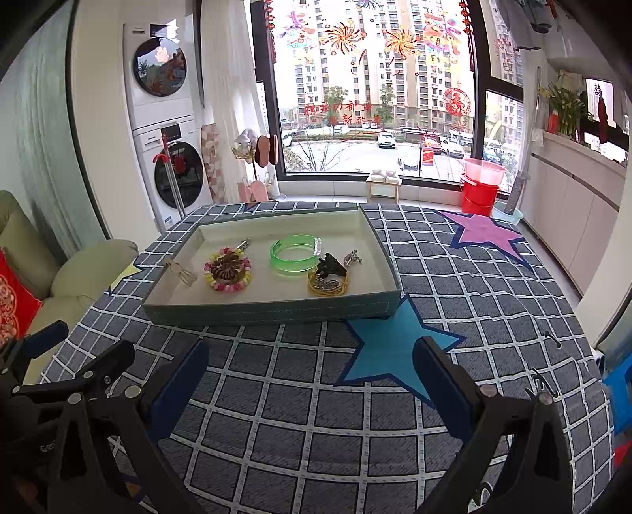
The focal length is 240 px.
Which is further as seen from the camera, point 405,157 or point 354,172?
point 354,172

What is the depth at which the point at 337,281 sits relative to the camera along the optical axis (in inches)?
10.94

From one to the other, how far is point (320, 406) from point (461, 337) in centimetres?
15.7

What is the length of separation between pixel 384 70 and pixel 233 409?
2154 millimetres

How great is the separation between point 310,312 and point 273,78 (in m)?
2.114

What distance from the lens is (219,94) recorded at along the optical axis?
1538mm

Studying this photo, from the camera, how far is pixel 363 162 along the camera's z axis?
190.4 centimetres

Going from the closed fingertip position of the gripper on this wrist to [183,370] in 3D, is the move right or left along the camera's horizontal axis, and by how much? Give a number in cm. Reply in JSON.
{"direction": "left", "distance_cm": 4.7}

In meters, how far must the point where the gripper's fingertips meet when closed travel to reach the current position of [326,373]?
0.089

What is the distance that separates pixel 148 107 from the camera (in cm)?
100.1

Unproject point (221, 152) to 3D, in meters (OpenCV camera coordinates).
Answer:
(-0.724, -0.972, 1.744)

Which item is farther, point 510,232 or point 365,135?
point 365,135

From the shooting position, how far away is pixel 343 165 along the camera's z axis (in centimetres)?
196.6

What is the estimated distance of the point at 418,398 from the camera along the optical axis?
0.167 meters

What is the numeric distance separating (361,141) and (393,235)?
1.778m

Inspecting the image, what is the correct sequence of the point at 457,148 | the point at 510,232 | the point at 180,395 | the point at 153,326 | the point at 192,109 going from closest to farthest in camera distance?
1. the point at 180,395
2. the point at 153,326
3. the point at 510,232
4. the point at 192,109
5. the point at 457,148

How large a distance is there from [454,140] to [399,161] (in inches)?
21.34

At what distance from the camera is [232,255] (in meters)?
0.309

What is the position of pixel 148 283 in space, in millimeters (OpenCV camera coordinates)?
(-256, 21, 326)

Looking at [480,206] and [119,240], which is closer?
[119,240]

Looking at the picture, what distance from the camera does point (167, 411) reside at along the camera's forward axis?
58mm

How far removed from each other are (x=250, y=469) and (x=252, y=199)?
1.946 meters

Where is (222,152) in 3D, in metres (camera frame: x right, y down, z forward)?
(-0.722, -0.968, 1.751)

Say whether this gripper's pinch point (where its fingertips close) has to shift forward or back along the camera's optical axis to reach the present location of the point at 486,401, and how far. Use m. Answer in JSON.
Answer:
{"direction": "back", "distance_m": 0.080}

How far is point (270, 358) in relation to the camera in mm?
216

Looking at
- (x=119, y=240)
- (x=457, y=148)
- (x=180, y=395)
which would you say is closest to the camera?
(x=180, y=395)

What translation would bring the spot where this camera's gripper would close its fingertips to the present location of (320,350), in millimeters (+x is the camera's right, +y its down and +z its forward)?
(9, 39, 89)
